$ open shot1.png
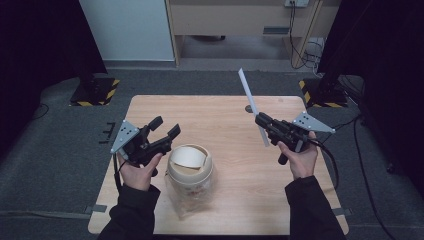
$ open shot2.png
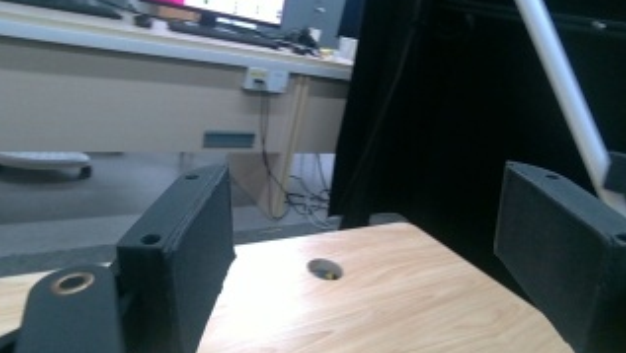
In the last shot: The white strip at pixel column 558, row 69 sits 0.25m from the camera.
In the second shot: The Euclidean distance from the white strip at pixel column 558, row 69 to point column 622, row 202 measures 0.09m.
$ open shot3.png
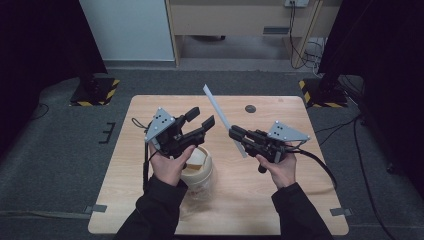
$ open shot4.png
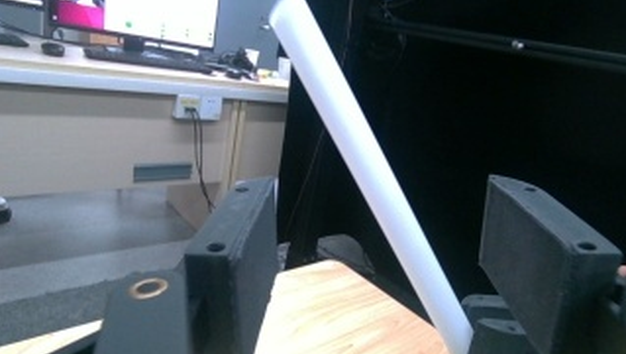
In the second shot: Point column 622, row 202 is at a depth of 0.25m.
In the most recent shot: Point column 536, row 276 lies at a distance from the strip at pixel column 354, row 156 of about 0.06m.
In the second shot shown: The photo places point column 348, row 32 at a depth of 2.27m.
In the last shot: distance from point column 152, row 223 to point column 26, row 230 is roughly 0.46m
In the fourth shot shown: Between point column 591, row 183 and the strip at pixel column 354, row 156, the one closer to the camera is the strip at pixel column 354, row 156.
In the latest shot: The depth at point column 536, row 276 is 0.08m.
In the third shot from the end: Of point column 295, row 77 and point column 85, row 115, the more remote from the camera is point column 295, row 77.
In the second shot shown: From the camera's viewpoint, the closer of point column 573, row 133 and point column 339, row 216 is point column 573, row 133.
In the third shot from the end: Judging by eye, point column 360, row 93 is 1.60m from the camera.
